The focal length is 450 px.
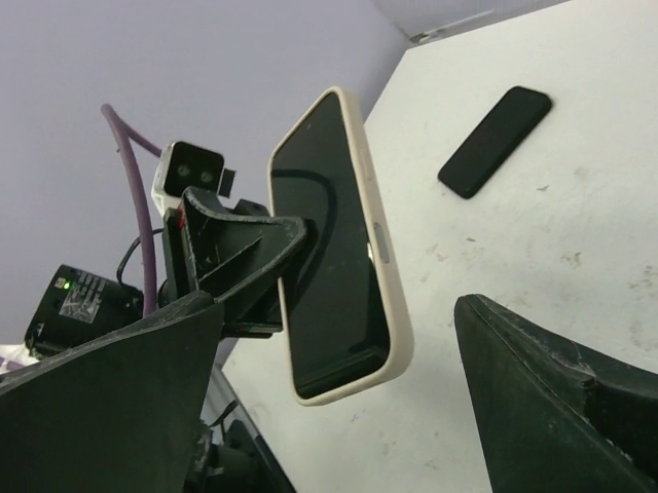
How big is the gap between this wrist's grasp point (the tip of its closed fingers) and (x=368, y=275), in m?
0.036

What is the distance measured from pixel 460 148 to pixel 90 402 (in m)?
0.561

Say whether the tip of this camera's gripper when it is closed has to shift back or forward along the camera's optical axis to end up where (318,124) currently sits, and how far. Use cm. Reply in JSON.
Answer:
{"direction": "forward", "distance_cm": 8.6}

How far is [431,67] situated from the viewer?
2.499ft

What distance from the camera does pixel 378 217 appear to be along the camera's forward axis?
19.2cm

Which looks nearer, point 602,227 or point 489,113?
point 602,227

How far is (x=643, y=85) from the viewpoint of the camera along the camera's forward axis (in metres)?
0.419

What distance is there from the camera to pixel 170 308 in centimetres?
12.5

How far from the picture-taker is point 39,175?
2.201ft

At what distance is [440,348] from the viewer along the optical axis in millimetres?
452

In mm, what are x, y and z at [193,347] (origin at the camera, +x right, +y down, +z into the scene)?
(-38, 28, 126)

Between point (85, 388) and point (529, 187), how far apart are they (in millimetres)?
474

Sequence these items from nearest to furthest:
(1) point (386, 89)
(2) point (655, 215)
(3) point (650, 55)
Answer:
(2) point (655, 215)
(3) point (650, 55)
(1) point (386, 89)

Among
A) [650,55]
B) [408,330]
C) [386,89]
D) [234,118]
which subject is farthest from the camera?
[386,89]

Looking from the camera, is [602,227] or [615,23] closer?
[602,227]

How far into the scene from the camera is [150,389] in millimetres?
98

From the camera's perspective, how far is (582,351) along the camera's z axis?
9.1 cm

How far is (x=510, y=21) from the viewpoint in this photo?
64.9 centimetres

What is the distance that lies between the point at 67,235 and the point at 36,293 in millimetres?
99

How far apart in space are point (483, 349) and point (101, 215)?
0.725 meters

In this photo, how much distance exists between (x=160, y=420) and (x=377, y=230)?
0.370 ft

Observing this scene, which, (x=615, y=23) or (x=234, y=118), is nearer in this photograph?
(x=615, y=23)

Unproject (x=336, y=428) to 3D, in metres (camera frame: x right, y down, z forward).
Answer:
(0.010, 0.210, 0.513)

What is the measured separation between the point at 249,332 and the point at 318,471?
307mm

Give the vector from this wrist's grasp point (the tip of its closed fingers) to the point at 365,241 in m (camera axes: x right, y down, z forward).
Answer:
(0.013, -0.020, 0.038)

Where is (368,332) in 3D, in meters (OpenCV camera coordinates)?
(0.016, 0.034, 0.177)

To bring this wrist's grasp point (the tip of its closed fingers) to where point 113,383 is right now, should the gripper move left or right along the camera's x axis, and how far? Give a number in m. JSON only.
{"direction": "left", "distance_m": 0.042}
